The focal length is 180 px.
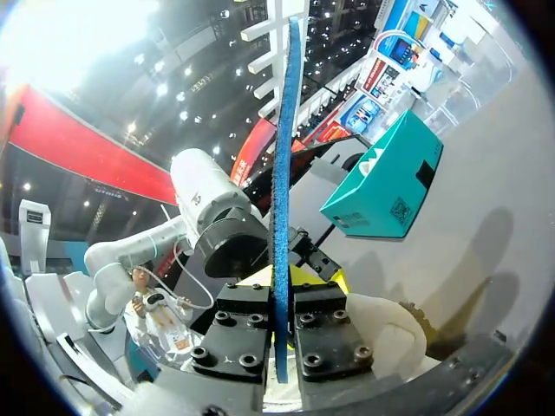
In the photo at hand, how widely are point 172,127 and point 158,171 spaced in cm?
145.4

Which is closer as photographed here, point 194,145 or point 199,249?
point 199,249

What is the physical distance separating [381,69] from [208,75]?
6074mm

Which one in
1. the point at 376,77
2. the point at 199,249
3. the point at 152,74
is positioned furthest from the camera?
the point at 376,77

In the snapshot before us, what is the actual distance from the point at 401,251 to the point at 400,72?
7036 mm

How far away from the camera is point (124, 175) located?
3.98 metres

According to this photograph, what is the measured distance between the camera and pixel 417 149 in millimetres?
323

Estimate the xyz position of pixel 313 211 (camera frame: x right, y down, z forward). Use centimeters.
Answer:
(48.2, 16.8, 258.3)

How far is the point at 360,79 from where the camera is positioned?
6.00 metres

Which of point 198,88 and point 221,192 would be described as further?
point 198,88

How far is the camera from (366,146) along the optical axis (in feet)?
9.07

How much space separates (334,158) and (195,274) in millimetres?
2813

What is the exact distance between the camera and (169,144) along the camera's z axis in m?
5.10

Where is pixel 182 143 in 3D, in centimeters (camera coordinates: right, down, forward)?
(-330.1, -192.7, 543.4)

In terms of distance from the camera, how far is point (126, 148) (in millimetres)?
3736

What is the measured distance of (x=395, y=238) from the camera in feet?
1.06

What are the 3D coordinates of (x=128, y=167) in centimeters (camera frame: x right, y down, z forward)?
(-444.0, -95.3, 401.3)

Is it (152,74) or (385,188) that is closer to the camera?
(385,188)

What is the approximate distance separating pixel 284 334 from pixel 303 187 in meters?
2.60

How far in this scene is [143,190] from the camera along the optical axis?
4.78 meters

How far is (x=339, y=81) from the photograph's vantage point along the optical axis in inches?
281.93

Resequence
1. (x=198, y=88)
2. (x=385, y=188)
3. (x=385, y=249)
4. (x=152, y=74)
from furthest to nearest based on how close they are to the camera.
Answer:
(x=198, y=88)
(x=152, y=74)
(x=385, y=249)
(x=385, y=188)

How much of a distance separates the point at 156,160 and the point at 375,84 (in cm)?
854.5
